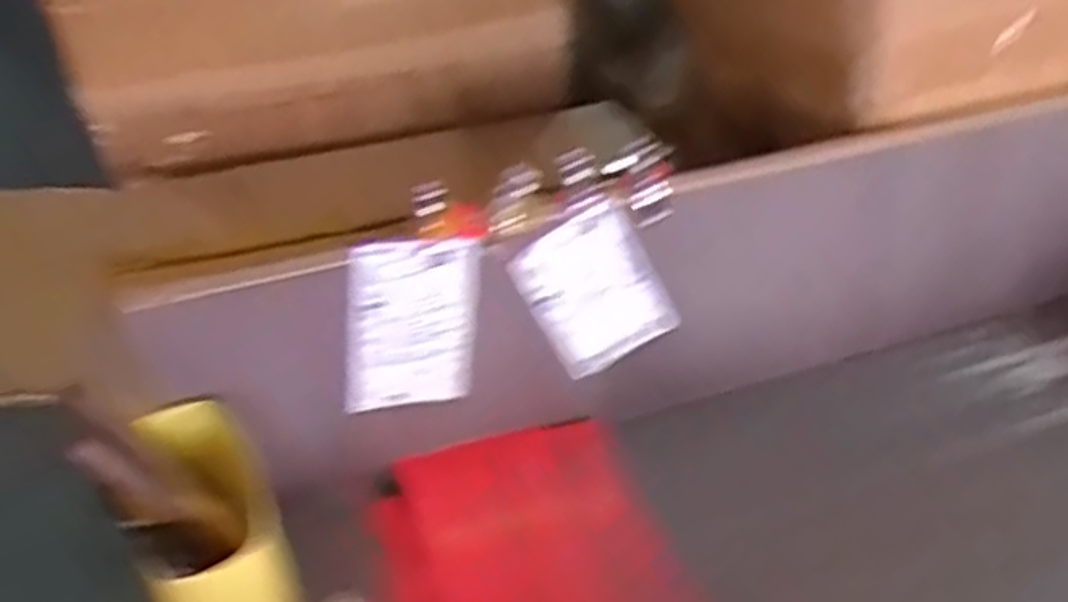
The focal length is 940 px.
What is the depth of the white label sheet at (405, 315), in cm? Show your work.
Edge pixels: (413, 239), (413, 404)
Physical span ≈ 11.2 cm
Apparent span = 404 - 239 = 165 px
Depth = focal length * physical span / apparent span = 940 * 11.2 / 165 = 63.8 cm
